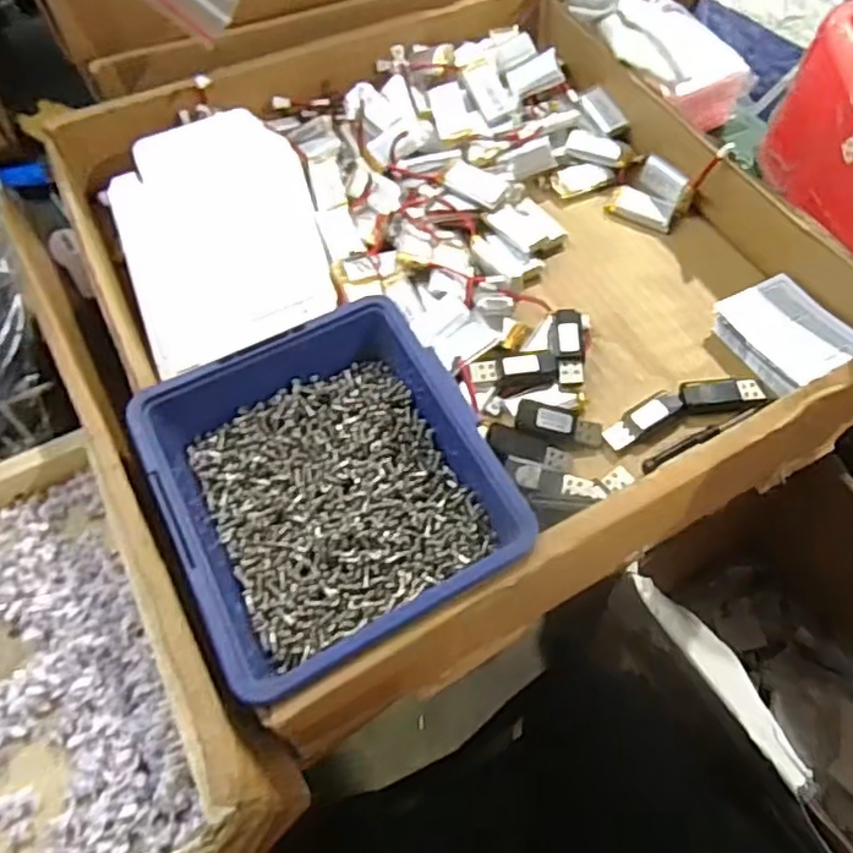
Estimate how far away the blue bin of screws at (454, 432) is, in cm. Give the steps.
Endpoints: (185, 573), (489, 445)
True size: about 14.1 cm
Apparent size = sqrt((489 - 185)^2 + (573 - 445)^2) = 330 px
Focal length: about 730 px
Distance = focal length * true size / apparent size = 730 * 14.1 / 330 = 31.2 cm
